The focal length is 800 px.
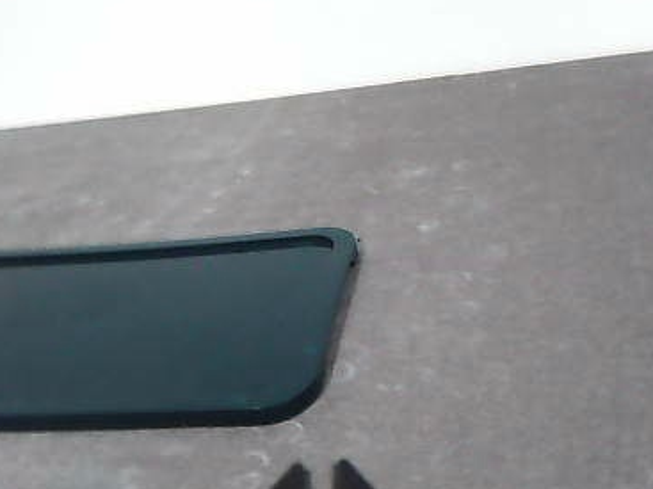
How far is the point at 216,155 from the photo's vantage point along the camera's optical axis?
633 mm

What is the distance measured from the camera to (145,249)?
0.487 m

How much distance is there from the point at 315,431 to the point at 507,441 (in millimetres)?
77

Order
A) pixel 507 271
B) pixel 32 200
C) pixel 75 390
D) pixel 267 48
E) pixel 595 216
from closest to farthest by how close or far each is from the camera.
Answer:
1. pixel 75 390
2. pixel 507 271
3. pixel 595 216
4. pixel 32 200
5. pixel 267 48

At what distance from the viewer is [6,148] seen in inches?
29.26

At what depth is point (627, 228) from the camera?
42.4 cm

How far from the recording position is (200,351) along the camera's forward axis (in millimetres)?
383

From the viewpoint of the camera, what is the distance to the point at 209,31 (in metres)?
0.720

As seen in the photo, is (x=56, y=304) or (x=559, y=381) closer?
(x=559, y=381)

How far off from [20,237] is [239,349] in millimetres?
250

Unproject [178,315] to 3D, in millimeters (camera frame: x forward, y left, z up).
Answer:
(417, 77, -37)

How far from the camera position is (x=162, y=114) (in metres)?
0.751

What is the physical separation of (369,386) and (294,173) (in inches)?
10.10

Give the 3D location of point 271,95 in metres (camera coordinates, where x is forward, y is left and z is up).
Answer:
(0.737, 0.050, 0.135)

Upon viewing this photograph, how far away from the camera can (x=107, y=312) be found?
0.435 meters

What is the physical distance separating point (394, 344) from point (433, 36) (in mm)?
395

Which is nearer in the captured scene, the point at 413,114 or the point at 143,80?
the point at 413,114
